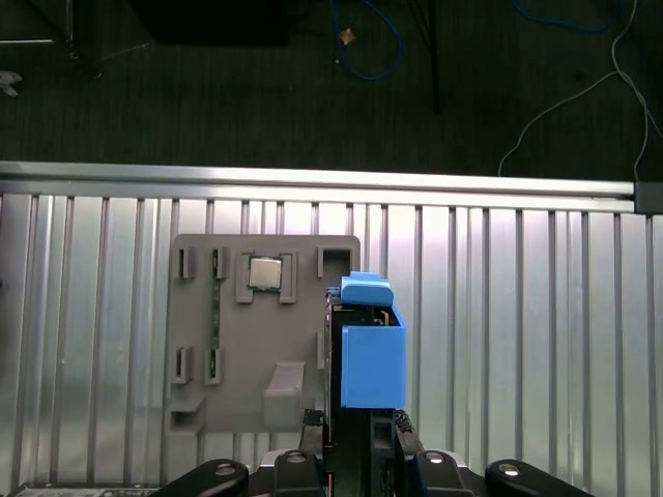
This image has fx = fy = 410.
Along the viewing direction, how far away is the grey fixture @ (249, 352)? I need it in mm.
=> 448 mm
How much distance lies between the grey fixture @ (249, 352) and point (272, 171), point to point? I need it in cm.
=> 20 cm
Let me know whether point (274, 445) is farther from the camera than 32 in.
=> no
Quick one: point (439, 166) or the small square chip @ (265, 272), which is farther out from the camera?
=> point (439, 166)
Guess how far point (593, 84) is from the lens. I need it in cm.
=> 134 cm
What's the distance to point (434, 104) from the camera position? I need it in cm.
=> 130 cm
